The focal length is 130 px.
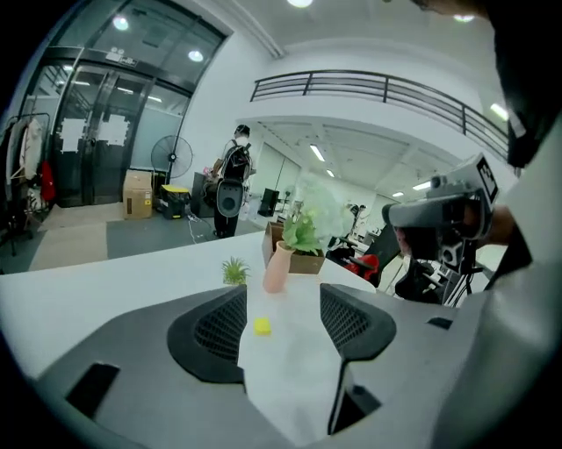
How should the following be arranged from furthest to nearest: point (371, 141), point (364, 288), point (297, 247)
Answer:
point (371, 141) > point (364, 288) > point (297, 247)

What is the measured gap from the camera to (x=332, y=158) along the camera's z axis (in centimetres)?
417.3

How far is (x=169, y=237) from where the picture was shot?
144.5cm

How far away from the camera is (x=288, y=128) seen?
126.11 inches

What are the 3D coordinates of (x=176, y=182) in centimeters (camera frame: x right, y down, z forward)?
(-224.3, -83.4, 224.5)

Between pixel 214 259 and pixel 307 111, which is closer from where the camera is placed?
pixel 214 259

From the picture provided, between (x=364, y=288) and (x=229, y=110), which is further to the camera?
(x=229, y=110)

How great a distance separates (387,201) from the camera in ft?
14.713

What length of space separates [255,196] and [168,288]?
147.57 inches

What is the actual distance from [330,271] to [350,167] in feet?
16.645

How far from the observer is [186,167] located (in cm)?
215.5

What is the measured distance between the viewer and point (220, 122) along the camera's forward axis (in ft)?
8.070

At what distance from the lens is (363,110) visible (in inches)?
58.98

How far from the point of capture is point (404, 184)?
3340 mm

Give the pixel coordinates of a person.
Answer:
(234,176)

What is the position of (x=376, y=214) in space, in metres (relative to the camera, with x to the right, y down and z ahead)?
(3.727, -0.343, 4.784)

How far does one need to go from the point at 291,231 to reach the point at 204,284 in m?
0.243

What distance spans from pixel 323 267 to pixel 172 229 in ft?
7.040
